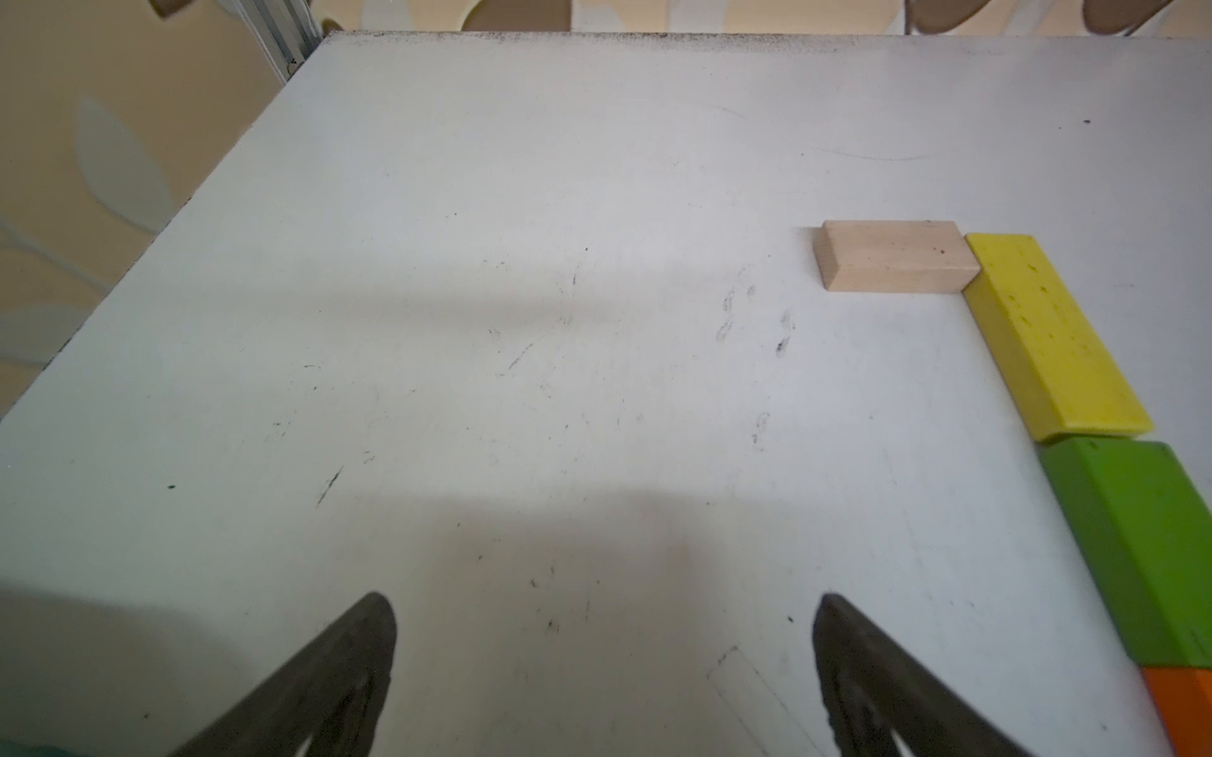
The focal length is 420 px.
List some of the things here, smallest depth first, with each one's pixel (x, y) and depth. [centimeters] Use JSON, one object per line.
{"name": "yellow wooden block", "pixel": [1057, 371], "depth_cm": 15.3}
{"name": "natural wood block", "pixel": [926, 257], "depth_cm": 18.1}

